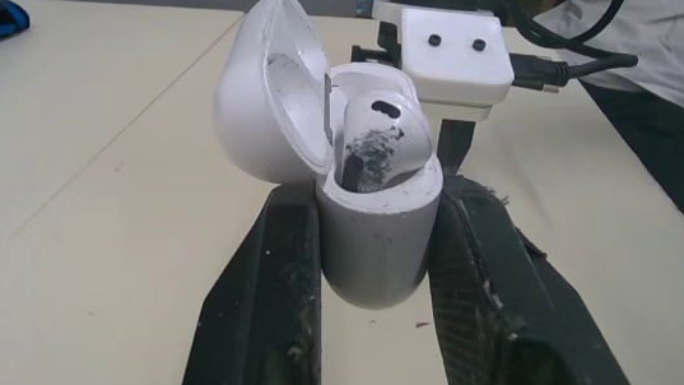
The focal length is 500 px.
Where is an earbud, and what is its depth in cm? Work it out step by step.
Pixel: (386, 133)
Opposite edges: (386, 186), (389, 90)
Size in pixels = √((389 − 386)² + (186 − 90)²) = 96 px
True size ≈ 1.6 cm
Distance = focal length × true size ÷ size in pixels = 500 × 1.6 ÷ 96 = 8.3 cm
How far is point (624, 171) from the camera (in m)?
0.36
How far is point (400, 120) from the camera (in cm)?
7.8
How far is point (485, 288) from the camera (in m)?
0.06
